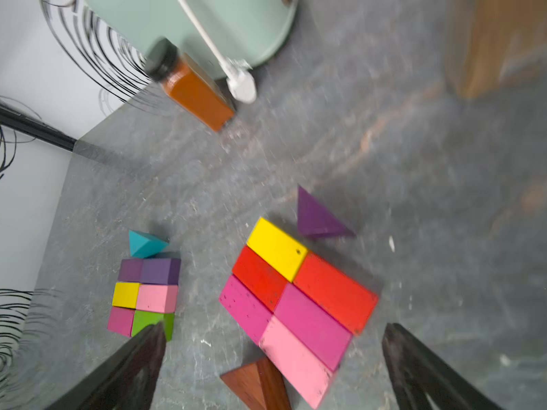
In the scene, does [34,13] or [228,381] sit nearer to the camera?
[228,381]

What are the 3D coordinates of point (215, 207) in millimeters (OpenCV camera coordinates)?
(-73, 2, 291)

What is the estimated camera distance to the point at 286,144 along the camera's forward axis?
0.257m

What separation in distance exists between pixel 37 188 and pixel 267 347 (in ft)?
2.613

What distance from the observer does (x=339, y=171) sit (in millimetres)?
216

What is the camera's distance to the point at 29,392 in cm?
42.2

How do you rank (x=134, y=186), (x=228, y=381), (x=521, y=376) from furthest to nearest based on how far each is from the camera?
(x=134, y=186) → (x=228, y=381) → (x=521, y=376)

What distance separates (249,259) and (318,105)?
0.548ft

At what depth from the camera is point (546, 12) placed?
0.116 m

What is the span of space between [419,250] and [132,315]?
333 mm

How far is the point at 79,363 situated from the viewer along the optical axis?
14.21 inches

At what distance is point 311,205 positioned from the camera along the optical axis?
0.622 ft

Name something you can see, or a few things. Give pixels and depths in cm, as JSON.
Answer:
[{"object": "brown wedge", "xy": [257, 385], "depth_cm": 17.4}, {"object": "purple wedge", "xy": [315, 216], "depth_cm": 18.5}, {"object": "pink brick", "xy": [297, 358], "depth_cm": 17.9}]

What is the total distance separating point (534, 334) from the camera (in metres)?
0.129

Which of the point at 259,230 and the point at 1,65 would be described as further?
the point at 1,65

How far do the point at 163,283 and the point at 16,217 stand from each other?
0.615m

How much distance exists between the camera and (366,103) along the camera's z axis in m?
0.219

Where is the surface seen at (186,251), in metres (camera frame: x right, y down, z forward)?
(-0.112, 0.056, 0.297)
